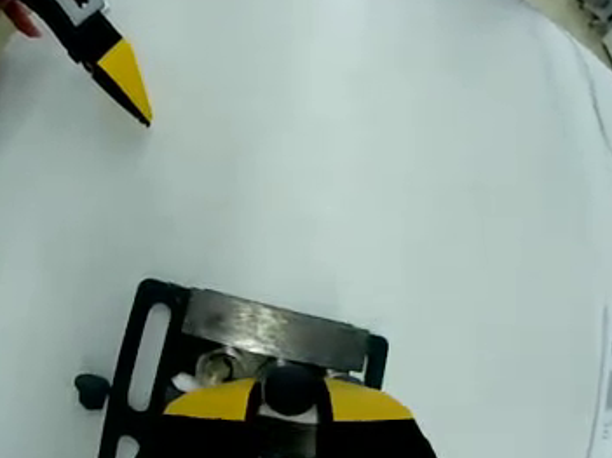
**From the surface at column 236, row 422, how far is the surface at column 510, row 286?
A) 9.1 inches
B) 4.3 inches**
A

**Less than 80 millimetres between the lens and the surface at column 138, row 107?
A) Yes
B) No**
B

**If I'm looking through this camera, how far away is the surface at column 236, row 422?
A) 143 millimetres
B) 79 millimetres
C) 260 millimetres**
B

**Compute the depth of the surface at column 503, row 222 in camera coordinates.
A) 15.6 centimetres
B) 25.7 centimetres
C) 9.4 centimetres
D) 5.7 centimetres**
B

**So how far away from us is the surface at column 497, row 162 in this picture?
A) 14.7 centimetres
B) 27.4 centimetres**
B

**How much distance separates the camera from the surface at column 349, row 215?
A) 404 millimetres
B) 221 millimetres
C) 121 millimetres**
B

